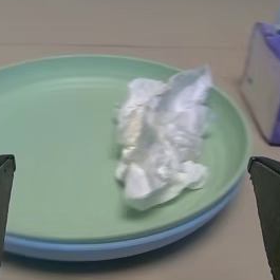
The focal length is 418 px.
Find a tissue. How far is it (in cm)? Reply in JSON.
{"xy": [162, 143], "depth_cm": 19.5}
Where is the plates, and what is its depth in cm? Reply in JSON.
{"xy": [40, 143], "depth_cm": 25.6}
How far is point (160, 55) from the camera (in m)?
0.421
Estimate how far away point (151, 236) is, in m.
0.168
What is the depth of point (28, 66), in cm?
31.0
